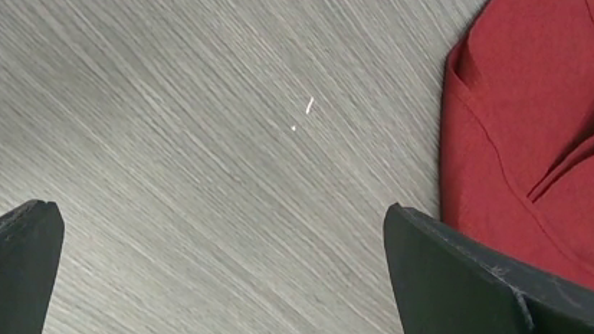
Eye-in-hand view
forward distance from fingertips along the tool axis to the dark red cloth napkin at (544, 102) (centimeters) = 24
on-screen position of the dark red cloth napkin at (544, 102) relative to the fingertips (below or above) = above
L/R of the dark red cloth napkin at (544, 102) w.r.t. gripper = right
